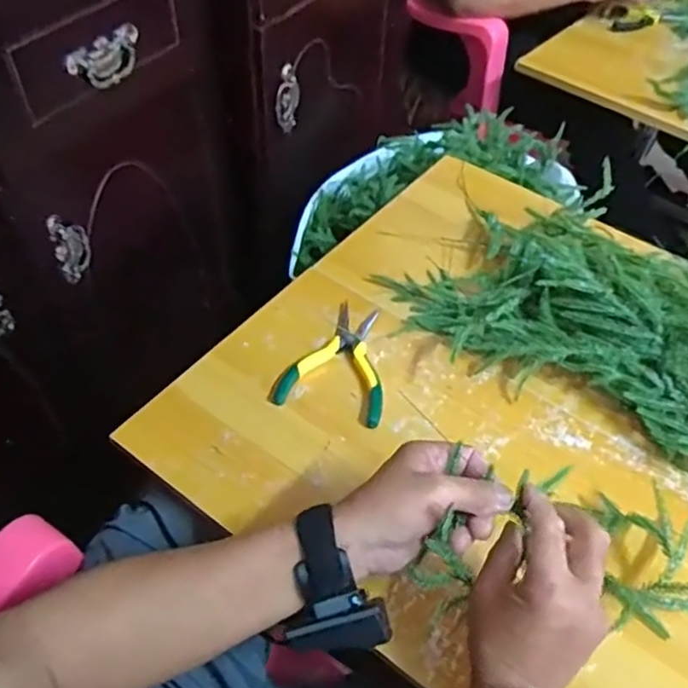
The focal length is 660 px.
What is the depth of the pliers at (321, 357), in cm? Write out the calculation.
Opposite edges: (375, 309), (374, 428)
Real size parallel to the image plane ≈ 12.3 cm
Apparent size = √((375 − 374)² + (428 − 309)²) = 119 px
Distance from the camera = focal length × real size / apparent size = 660 × 12.3 / 119 = 68.2 cm
